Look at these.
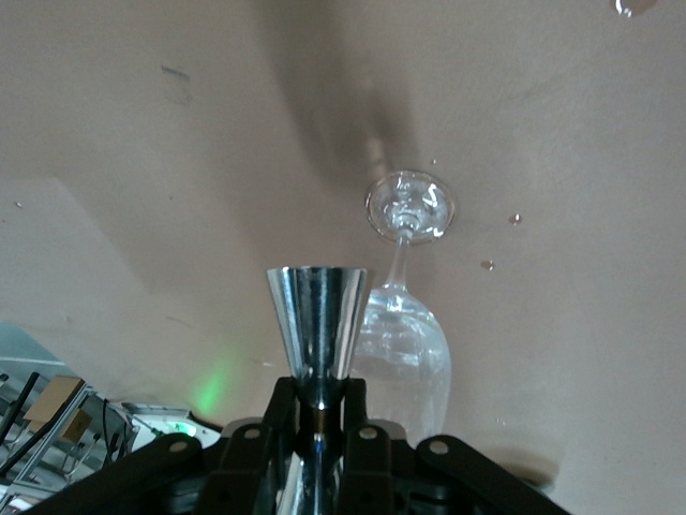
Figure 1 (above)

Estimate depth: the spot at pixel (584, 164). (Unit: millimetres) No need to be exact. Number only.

267

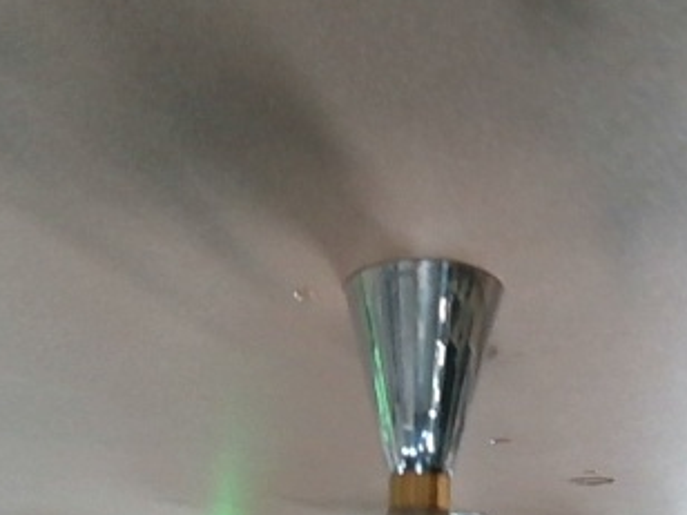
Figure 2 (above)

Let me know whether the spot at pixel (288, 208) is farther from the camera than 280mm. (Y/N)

N

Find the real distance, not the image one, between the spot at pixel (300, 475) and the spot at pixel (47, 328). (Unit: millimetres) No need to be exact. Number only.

239

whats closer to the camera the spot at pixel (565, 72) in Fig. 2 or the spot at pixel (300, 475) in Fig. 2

spot at pixel (565, 72) in Fig. 2

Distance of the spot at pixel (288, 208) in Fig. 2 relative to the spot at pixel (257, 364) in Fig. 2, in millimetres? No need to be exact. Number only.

112

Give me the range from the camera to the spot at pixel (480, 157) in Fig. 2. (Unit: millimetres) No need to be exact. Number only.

163

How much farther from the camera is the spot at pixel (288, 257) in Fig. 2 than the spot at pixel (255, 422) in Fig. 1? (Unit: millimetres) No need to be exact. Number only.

83

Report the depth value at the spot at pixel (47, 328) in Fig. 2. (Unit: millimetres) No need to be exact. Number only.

265

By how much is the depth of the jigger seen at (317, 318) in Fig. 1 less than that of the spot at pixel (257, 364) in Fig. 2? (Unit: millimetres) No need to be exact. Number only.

154

